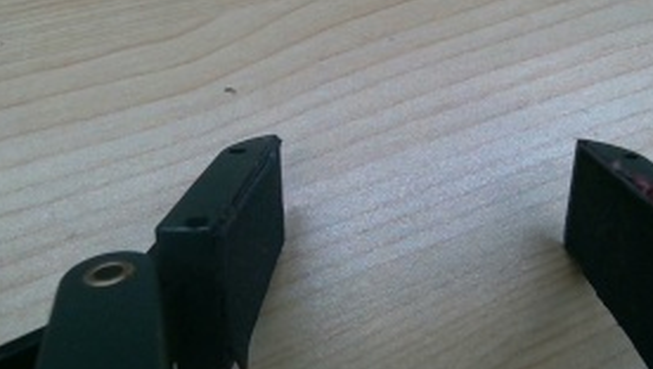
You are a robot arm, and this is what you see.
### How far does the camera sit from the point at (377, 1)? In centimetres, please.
13.8 centimetres

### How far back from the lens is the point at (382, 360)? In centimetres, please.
9.9 centimetres

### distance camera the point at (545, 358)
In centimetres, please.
9.7 centimetres

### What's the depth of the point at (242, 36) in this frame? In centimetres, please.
13.5 centimetres

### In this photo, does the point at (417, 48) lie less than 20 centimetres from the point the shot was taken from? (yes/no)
Yes

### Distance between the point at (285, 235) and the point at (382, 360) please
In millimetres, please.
32 millimetres

